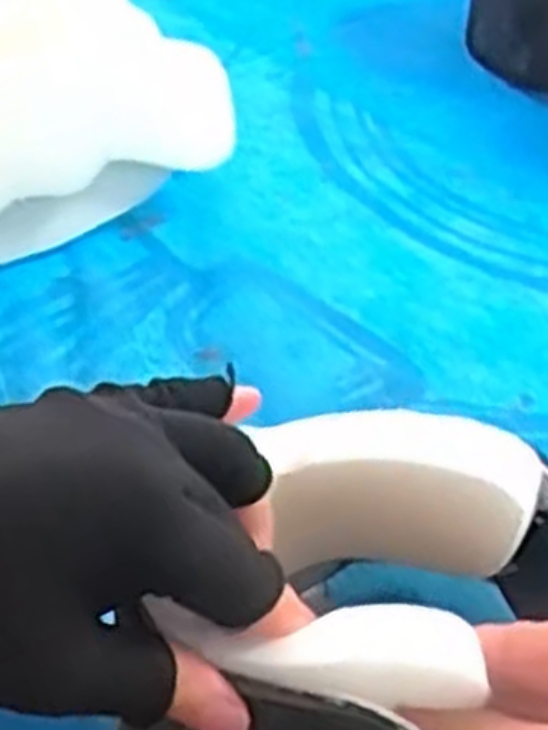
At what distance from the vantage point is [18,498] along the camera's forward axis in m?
0.29

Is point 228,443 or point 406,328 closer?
point 228,443

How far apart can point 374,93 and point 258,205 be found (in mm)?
176

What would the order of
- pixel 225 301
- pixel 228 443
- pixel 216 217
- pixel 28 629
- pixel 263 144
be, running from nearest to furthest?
pixel 28 629, pixel 228 443, pixel 225 301, pixel 216 217, pixel 263 144

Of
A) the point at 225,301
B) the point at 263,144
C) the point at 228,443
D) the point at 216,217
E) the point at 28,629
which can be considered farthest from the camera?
the point at 263,144

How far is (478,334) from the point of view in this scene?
62.5 cm

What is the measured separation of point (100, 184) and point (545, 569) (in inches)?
13.31

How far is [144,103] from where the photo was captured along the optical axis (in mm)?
631

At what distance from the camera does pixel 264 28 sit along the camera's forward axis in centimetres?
87.0

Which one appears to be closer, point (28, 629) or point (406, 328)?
point (28, 629)

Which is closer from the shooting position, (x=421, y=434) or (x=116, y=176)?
(x=421, y=434)

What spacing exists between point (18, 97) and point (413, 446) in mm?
335

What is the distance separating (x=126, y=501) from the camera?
0.959ft

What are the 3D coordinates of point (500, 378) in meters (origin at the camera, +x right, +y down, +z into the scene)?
(0.113, 0.007, 0.601)

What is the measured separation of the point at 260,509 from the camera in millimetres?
339

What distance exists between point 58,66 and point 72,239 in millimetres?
94

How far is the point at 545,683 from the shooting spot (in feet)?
1.00

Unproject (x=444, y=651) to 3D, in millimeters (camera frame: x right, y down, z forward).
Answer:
(44, 75, 310)

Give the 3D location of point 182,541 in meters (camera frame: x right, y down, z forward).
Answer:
(-0.023, 0.045, 0.294)

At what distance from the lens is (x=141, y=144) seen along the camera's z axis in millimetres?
626

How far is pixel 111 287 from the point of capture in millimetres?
616

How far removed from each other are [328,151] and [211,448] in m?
0.46

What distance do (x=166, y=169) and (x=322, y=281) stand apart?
0.11 m
